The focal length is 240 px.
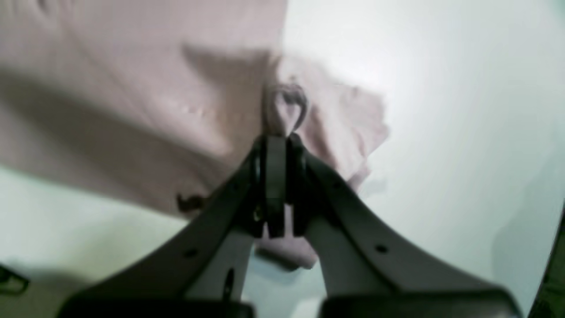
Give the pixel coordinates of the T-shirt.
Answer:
(133, 98)

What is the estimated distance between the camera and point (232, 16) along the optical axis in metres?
0.200

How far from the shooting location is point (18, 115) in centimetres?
14.7

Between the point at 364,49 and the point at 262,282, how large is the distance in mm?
239

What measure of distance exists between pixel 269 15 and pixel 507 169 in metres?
0.340

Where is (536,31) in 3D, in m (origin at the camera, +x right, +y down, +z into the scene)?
(0.339, -0.172, 0.317)

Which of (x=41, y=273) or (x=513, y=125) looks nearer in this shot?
(x=41, y=273)

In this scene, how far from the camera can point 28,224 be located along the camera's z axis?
0.160 metres

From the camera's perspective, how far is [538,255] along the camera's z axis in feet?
1.060

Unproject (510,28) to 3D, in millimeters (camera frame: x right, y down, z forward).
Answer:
(289, -167, 302)

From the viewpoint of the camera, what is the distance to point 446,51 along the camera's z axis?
271 millimetres

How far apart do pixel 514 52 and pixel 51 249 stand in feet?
1.690

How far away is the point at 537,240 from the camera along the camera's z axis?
322 mm

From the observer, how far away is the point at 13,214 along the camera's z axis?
6.20 inches

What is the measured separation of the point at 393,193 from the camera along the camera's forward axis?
0.820ft

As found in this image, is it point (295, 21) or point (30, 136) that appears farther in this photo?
point (295, 21)

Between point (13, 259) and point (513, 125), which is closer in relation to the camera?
point (13, 259)

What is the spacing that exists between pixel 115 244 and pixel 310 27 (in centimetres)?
23.8
